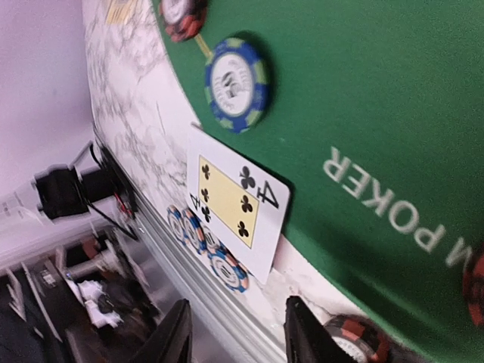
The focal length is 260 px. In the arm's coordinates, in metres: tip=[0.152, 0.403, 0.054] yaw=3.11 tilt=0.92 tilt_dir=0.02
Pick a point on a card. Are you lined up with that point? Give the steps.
Card: pixel (237, 198)
Where the gripper would land, going straight down: (306, 264)
Gap right in the image ≈ -0.045 m
Gap up in the image ≈ 0.018 m
Image right, in the arm's axes = (cos(yaw), sin(yaw)) = (cos(3.11), sin(3.11)) = (-1.000, 0.032)
Image up, in the arm's axes = (-sin(yaw), cos(yaw)) = (-0.032, -1.000)
Move = gap right * image right + gap up * image up = -0.045 * (-1.000, 0.032) + 0.018 * (-0.032, -1.000) = (0.044, -0.019) m
Goal = tip + move = (0.152, 0.403) + (0.044, -0.019) = (0.196, 0.384) m
Length of the move = sqrt(0.044^2 + (-0.019)^2) = 0.048 m
Lined up (within 0.02 m)? 0.048 >= 0.02, so no
